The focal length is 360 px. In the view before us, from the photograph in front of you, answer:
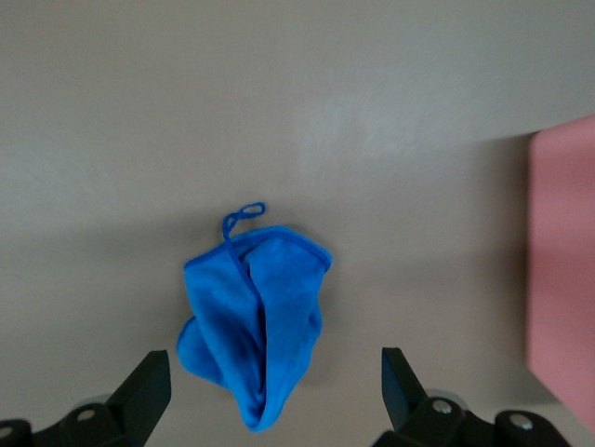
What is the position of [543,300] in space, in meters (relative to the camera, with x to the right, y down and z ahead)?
(0.199, 0.062, 0.292)

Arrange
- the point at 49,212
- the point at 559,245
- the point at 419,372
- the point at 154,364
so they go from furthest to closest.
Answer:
the point at 419,372 → the point at 49,212 → the point at 559,245 → the point at 154,364

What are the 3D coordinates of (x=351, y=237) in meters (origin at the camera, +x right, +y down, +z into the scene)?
(0.044, 0.010, 0.304)

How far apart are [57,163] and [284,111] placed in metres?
0.191

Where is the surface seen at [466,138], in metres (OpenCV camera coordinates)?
(0.137, -0.071, 0.294)

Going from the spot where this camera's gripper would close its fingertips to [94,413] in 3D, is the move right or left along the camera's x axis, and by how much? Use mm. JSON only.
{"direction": "left", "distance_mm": 49}

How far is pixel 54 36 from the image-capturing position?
0.914 feet

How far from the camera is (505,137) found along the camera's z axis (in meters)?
0.295

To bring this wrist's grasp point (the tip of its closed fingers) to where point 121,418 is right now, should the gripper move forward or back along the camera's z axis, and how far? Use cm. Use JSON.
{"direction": "back", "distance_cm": 5.2}

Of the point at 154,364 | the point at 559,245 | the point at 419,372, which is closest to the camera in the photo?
the point at 154,364

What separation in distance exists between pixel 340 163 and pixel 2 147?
0.902 feet

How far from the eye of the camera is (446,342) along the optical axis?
0.318 meters

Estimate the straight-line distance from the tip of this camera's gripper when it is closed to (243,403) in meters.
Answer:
0.106

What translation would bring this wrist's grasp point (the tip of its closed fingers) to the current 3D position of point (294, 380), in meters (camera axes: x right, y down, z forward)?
(0.007, 0.050, 0.089)

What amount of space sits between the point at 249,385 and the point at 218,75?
23.3 cm

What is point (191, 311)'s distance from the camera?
1.016 ft

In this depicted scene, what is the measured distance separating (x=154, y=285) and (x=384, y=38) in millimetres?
277

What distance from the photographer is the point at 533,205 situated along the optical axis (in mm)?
296

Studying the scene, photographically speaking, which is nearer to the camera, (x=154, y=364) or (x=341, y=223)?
(x=154, y=364)

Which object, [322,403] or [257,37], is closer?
[257,37]

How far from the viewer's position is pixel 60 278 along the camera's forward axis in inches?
11.97

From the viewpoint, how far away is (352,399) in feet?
1.061

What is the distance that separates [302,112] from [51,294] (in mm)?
263

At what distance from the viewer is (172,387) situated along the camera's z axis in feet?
1.046

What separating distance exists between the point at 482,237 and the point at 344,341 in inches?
5.83

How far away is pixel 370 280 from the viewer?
1.014 ft

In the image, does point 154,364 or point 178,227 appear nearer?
point 154,364
